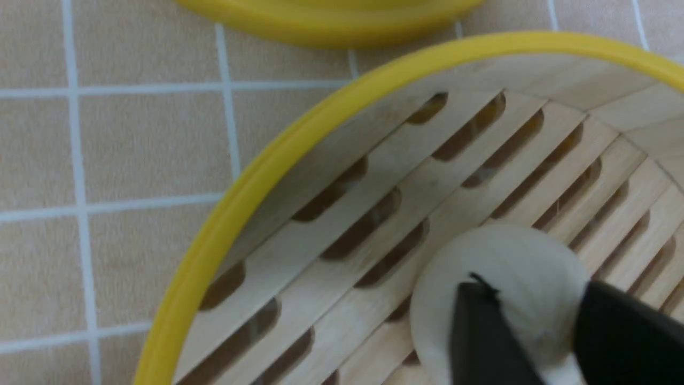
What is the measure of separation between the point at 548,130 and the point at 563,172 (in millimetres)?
16

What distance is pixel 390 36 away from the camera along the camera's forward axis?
179 millimetres

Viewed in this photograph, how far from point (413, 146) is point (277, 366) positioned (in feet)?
0.259

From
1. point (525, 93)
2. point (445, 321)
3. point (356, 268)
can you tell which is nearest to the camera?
point (445, 321)

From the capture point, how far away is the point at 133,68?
0.532 ft

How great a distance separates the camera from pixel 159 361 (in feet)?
0.310

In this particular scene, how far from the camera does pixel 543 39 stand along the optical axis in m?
0.133

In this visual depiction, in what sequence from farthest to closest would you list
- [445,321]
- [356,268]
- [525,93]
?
[525,93]
[356,268]
[445,321]

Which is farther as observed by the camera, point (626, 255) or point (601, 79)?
point (626, 255)

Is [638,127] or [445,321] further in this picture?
[638,127]

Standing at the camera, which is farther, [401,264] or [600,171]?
[600,171]

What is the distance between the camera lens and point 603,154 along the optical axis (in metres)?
0.178

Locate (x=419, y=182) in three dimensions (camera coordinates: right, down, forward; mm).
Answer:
(24, -5, 156)

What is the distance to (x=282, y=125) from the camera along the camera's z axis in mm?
173

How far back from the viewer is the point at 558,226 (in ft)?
0.557

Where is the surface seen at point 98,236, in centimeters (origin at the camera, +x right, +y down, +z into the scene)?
(-7.7, 1.2, 15.2)

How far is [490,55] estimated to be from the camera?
0.126 metres

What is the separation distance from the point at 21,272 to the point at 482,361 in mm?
135

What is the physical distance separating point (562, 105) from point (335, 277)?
0.333ft

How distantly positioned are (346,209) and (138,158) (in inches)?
2.78

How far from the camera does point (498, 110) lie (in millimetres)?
169

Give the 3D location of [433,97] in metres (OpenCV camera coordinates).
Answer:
(0.030, -0.034, 0.162)

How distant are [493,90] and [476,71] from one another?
0.76 inches
